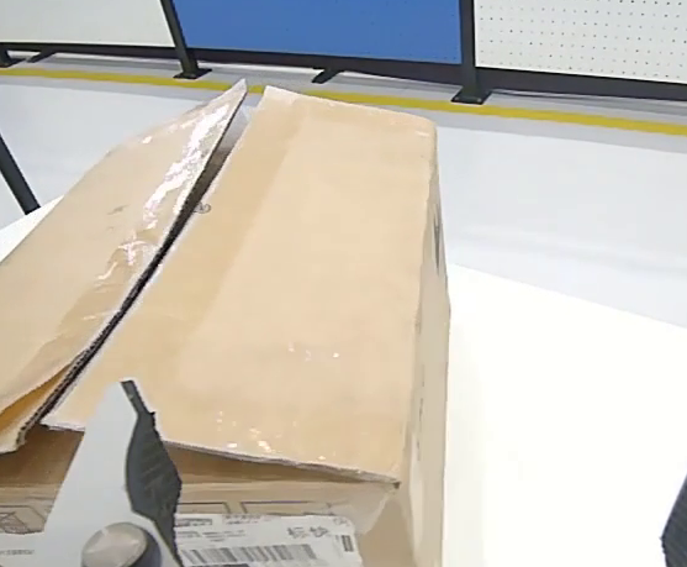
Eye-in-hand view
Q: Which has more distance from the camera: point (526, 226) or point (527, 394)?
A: Point (526, 226)
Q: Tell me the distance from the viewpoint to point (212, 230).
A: 0.3 m
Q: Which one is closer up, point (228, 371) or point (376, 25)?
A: Point (228, 371)
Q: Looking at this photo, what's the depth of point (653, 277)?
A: 1.3 m
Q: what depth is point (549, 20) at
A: 2.2 m
